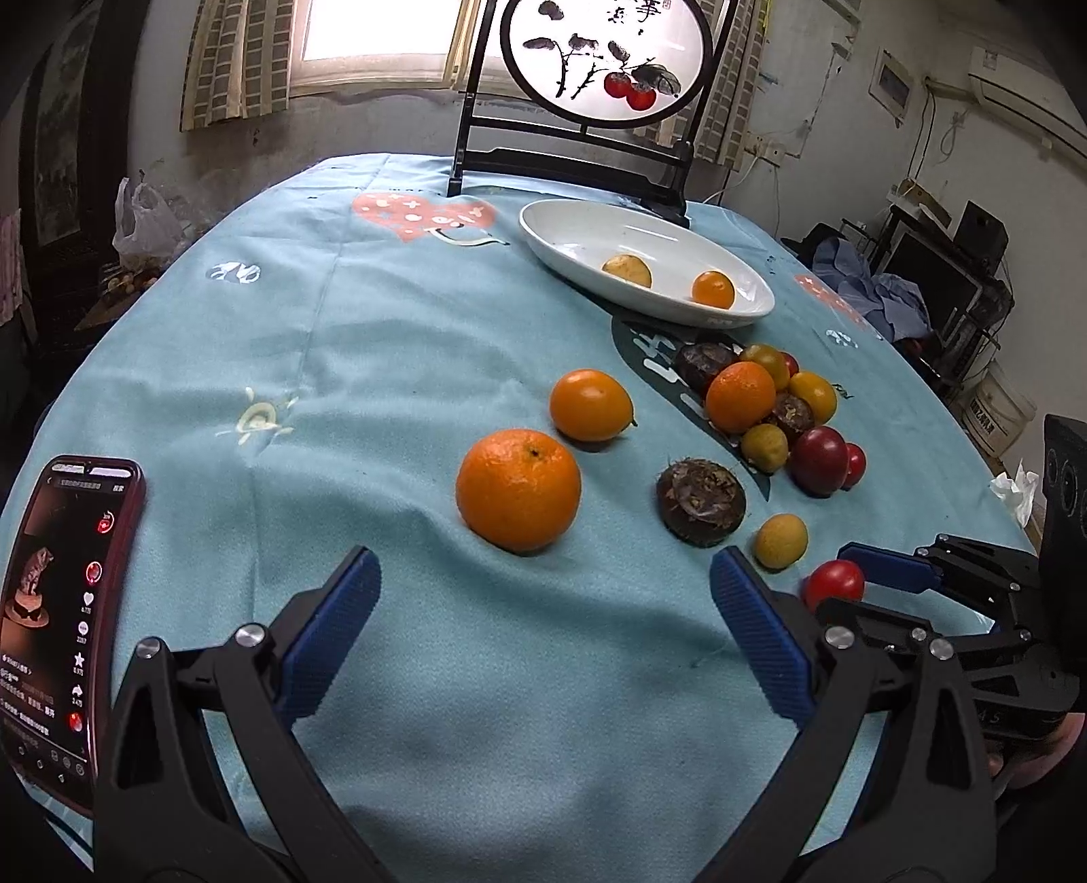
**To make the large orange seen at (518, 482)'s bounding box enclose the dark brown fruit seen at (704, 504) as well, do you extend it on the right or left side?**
right

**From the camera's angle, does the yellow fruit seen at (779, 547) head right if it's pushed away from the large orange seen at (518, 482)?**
yes

